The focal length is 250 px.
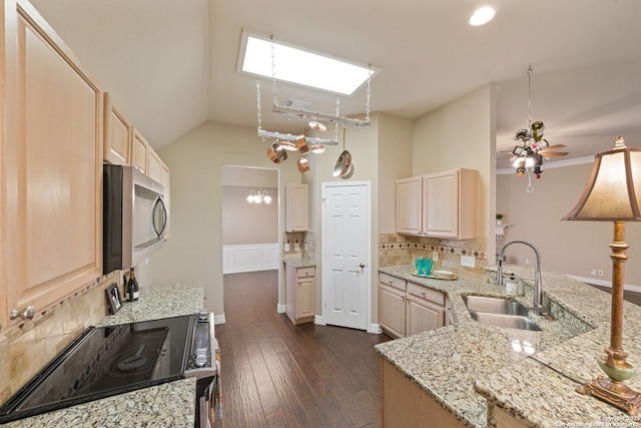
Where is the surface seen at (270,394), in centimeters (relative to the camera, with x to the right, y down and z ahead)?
(-44, 161, 225)

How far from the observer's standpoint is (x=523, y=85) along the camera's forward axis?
9.07 feet

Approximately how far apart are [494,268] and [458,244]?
48 centimetres

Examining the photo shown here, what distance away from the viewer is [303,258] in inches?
168

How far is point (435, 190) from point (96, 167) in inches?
118

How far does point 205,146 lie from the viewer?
3.71 m

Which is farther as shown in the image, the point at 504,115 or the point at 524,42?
the point at 504,115

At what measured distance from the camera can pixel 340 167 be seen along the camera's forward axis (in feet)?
9.52

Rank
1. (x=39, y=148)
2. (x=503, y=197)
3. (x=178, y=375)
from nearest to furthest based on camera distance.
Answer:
(x=39, y=148), (x=178, y=375), (x=503, y=197)

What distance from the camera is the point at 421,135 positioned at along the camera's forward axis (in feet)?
11.7

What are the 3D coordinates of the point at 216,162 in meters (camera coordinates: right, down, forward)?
(-1.55, -0.76, 3.77)

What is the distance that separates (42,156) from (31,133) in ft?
0.21

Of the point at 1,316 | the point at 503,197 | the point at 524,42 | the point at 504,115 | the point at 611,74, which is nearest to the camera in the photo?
the point at 1,316

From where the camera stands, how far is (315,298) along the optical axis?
3754 millimetres

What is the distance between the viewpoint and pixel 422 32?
1.92 meters

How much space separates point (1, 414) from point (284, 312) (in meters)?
3.43

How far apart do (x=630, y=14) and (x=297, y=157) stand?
3.60 m

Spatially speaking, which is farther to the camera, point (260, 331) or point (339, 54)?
point (260, 331)

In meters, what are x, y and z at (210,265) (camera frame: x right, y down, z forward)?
(-1.62, 0.75, 3.71)

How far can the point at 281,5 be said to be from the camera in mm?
1671

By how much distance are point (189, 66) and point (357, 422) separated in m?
3.13

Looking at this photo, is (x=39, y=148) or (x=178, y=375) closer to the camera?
(x=39, y=148)

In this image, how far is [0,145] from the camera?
0.54 metres
